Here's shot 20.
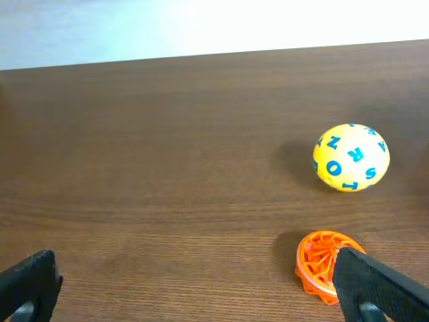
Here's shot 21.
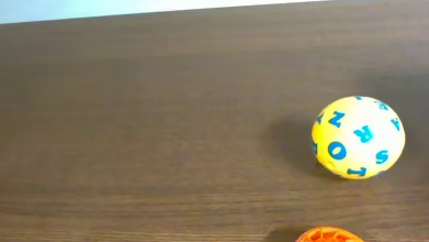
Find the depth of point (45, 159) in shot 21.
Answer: 33.4 cm
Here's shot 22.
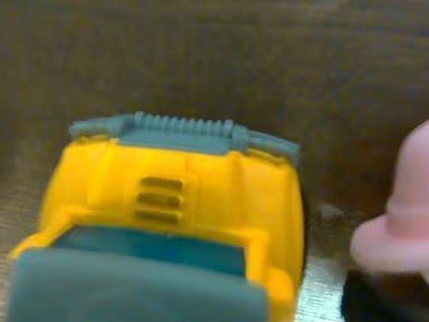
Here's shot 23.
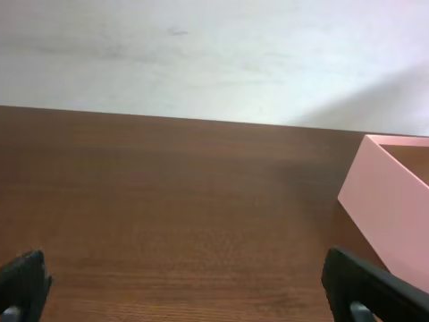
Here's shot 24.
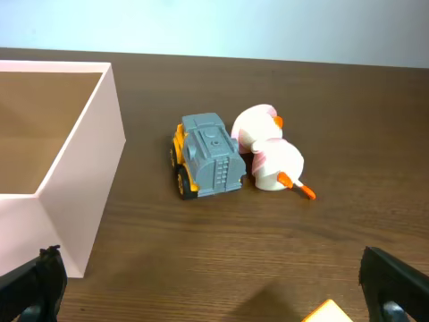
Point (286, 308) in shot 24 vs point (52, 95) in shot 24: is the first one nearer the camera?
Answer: yes
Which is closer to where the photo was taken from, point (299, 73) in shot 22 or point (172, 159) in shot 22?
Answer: point (172, 159) in shot 22
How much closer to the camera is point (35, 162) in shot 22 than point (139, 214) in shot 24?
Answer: 17.1 cm
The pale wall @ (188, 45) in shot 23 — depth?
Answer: 54.8 cm
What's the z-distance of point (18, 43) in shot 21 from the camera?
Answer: 54.0 cm
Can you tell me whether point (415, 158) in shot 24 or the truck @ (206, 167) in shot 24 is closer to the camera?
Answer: the truck @ (206, 167) in shot 24
